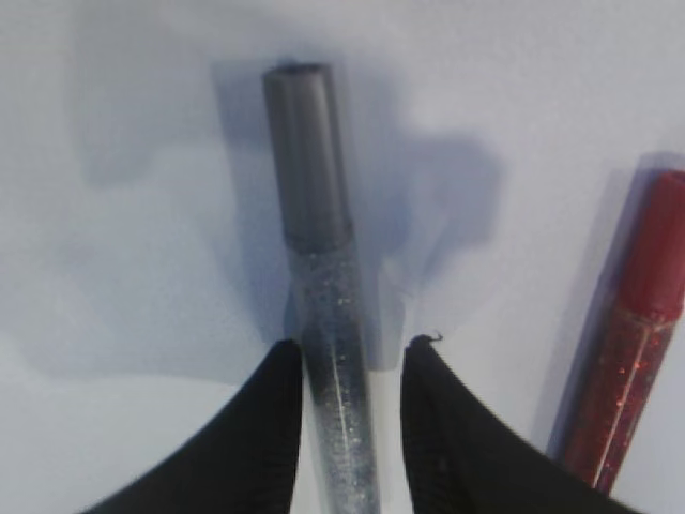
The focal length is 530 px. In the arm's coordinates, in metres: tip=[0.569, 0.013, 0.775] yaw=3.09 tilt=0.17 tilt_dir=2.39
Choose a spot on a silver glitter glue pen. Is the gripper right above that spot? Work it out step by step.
Silver glitter glue pen: at (298, 90)
Where the gripper would land: (352, 378)
Gap right in the picture ~ -0.010 m
Gap up in the picture ~ 0.064 m
Picture right, in the arm's axes = (cos(yaw), sin(yaw)) = (cos(3.09), sin(3.09)) = (-0.999, 0.052)
Picture up, in the arm's axes = (-sin(yaw), cos(yaw)) = (-0.052, -0.999)
Move = gap right * picture right + gap up * picture up = -0.010 * (-0.999, 0.052) + 0.064 * (-0.052, -0.999) = (0.007, -0.064) m
Goal = tip + move = (0.569, 0.013) + (0.007, -0.064) = (0.576, -0.051) m
Length of the move = sqrt(0.007**2 + (-0.064)**2) = 0.064 m
Lined up (within 0.02 m)? 0.064 >= 0.02, so no
